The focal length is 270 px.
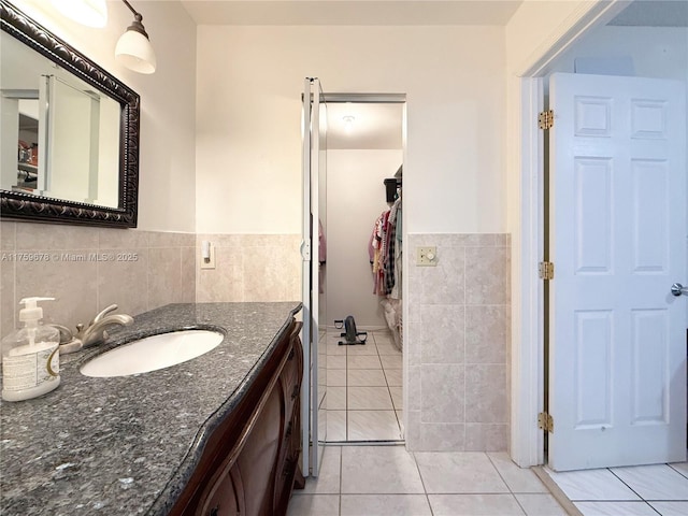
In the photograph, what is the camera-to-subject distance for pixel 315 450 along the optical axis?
4.38 feet

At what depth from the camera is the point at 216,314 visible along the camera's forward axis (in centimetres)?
110

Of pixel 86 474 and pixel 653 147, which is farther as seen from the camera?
pixel 653 147

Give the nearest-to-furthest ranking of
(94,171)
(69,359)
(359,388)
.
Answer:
(69,359) < (94,171) < (359,388)

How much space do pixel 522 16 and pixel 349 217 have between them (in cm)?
241

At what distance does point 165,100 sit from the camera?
4.19ft

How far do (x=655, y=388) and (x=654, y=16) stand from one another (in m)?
1.95

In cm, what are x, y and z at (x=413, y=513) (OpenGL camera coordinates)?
(30, -110, -116)

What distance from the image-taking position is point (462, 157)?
4.96 feet

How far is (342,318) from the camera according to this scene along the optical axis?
353 cm

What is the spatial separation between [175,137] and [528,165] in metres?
1.80

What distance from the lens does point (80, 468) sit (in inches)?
13.9

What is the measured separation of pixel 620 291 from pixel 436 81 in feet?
4.80

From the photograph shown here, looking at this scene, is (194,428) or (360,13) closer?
(194,428)

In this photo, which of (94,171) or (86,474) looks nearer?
(86,474)

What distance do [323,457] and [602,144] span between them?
2181 mm

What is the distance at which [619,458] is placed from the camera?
4.49 ft

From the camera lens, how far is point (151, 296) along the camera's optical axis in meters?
1.18

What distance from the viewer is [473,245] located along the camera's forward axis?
1.51 metres

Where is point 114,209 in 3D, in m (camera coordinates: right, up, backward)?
(-0.84, 0.18, -0.99)

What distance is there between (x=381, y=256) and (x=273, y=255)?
1.70 m

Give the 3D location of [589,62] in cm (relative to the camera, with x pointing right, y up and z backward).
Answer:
(130, 103, -142)

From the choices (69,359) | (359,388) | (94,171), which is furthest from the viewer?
(359,388)
